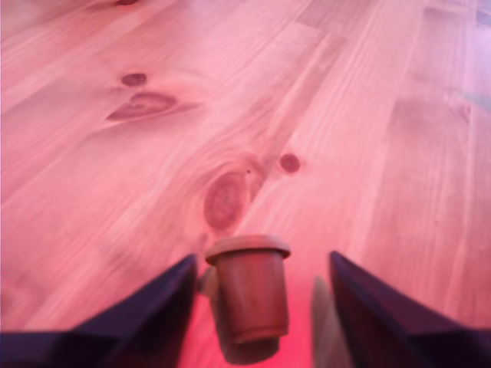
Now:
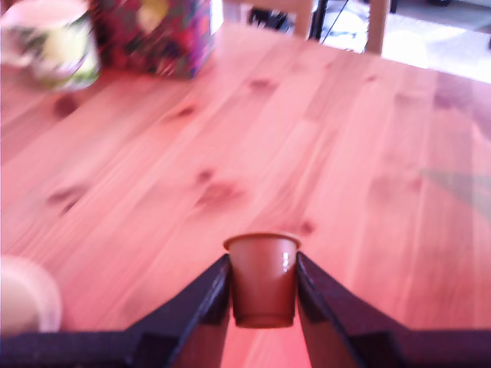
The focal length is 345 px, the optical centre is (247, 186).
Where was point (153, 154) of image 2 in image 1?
[62, 46]
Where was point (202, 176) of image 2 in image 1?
[132, 78]
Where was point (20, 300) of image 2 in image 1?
out of view
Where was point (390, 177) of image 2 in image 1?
[423, 100]
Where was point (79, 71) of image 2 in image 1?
out of view
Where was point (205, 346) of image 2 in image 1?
on the gripper
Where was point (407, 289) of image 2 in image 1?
[458, 264]
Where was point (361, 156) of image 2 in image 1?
[380, 72]
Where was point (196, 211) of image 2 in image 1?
[109, 125]
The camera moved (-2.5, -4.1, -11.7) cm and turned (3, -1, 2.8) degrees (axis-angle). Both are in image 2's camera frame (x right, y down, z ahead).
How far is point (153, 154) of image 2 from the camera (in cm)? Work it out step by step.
Match in image 1: (62, 46)
Lens distortion: small
Corrected for the turn = (62, 46) rotated by (-3, 1, -2.8) degrees = (67, 77)
Disparity in x = 67 - 153 = -86 px
Pixels from centre = 67 - 247 = -180 px
Depth = (focal length * move right - pixels from centre * move ahead) / disparity = (345 * (-2.5) - (-180) * (-11.7)) / (-86) = (-862.5 - 2106) / (-86) = -2968.5 / (-86) = 34.5 cm
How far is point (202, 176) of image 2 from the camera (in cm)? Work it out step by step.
Match in image 1: (132, 78)
Lens distortion: small
Corrected for the turn = (132, 78) rotated by (-3, 1, -2.8) degrees = (136, 104)
Disparity in y = 104 - 176 = -72 px
Pixels from centre = 104 - 186 = -82 px
Depth = (focal length * move down - pixels from centre * move ahead) / disparity = (345 * (-4.1) - (-82) * (-11.7)) / (-72) = (-1414.5 - 959.4) / (-72) = -2373.9 / (-72) = 33.0 cm
